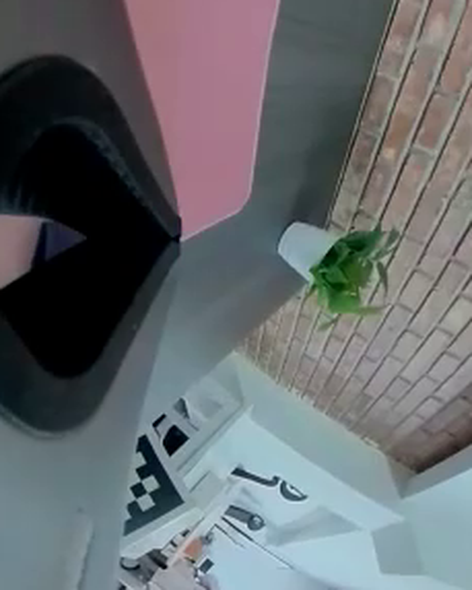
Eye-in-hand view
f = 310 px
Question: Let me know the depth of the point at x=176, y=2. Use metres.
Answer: 0.183

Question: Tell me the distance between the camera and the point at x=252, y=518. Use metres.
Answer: 3.195

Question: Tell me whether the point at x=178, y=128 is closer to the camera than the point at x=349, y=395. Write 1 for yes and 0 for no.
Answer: 1

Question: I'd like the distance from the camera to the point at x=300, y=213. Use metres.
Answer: 0.576

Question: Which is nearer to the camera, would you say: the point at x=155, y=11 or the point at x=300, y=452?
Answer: point at x=155, y=11

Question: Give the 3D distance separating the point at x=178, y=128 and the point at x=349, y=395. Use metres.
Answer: 1.030

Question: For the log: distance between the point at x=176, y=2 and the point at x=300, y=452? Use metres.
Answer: 1.295

